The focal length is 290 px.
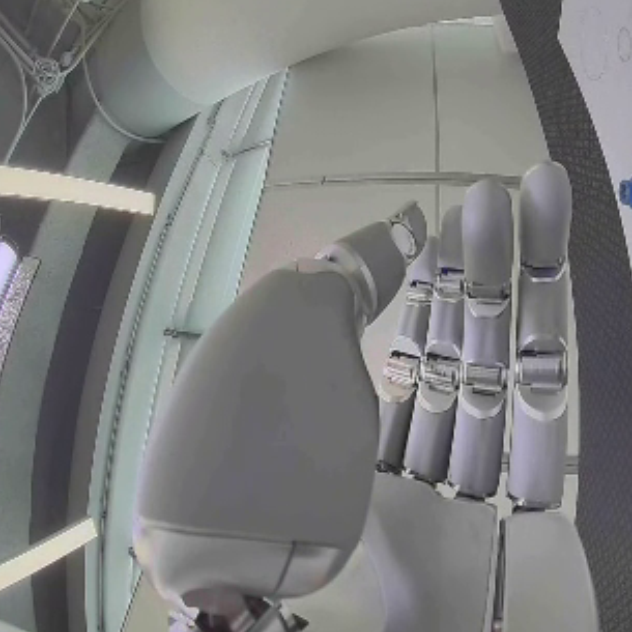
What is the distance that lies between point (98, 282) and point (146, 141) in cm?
74.2

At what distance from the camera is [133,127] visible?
4.480 feet

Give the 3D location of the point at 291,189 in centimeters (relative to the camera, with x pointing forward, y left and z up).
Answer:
(124.7, 12.0, 46.3)

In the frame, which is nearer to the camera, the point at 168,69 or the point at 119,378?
the point at 168,69

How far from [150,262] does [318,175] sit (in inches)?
39.38

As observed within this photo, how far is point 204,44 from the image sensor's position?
3.287ft

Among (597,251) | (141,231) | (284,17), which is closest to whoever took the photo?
(597,251)

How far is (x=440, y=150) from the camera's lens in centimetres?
100.2

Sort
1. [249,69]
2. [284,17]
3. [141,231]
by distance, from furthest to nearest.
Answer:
[141,231] → [249,69] → [284,17]

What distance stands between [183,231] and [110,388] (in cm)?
83.2

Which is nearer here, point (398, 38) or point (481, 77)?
point (481, 77)

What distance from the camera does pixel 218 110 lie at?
5.243 ft

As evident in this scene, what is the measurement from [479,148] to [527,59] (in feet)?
2.407

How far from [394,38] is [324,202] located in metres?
0.950

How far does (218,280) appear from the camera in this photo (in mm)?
1507

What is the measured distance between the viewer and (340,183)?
45.07 inches

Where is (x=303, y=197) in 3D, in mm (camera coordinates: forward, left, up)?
(1206, 60, 417)

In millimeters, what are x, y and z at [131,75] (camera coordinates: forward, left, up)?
(1093, 979, 968)

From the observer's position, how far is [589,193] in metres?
0.203

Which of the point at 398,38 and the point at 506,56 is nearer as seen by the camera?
the point at 506,56

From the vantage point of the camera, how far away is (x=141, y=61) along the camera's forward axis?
40.74 inches

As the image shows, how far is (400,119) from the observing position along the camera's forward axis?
3.626 feet

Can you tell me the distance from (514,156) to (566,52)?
91.1 cm
